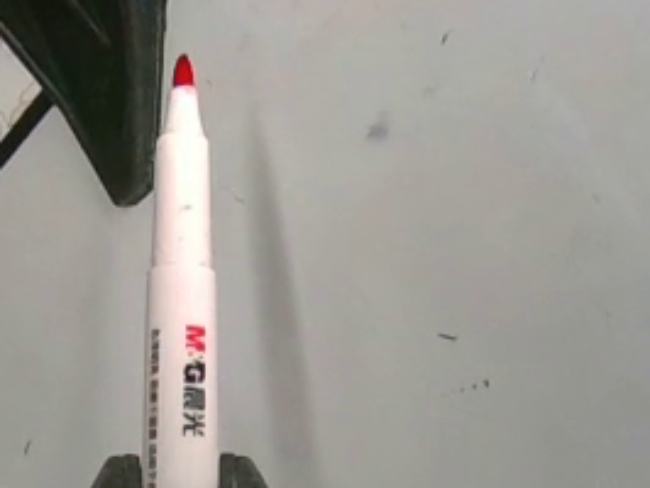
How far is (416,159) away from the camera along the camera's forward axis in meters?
0.180

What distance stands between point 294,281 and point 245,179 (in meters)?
0.025

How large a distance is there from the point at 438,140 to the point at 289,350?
0.186 feet

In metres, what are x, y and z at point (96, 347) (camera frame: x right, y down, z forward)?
(-0.062, 0.028, 0.254)

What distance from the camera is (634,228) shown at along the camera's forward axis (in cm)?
15.6

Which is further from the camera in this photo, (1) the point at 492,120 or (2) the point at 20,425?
(2) the point at 20,425

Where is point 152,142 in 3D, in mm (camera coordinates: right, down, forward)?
(-41, -24, 226)

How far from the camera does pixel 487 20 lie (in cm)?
16.8

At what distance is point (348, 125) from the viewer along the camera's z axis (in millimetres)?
189

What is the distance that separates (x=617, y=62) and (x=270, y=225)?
0.078 meters

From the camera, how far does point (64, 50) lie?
9.01 inches

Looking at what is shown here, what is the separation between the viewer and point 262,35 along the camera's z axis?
0.201 metres

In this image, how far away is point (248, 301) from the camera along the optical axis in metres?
0.212

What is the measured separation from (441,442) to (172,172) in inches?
3.09

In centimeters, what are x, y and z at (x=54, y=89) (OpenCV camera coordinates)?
(-6.6, -3.8, 23.2)

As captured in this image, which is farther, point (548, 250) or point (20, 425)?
point (20, 425)

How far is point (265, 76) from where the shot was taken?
20.2 centimetres

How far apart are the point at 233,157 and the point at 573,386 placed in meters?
0.087

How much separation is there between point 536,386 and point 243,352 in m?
0.071

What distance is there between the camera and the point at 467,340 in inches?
6.94
